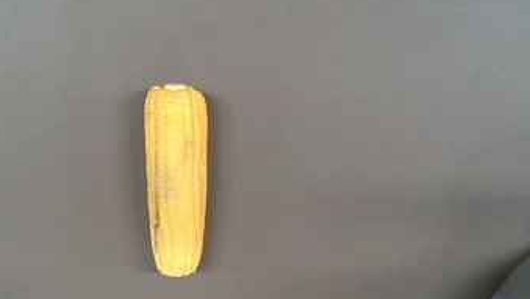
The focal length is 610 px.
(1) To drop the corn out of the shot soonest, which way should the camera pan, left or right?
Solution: Right
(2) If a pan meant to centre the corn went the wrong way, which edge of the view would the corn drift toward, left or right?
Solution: Left
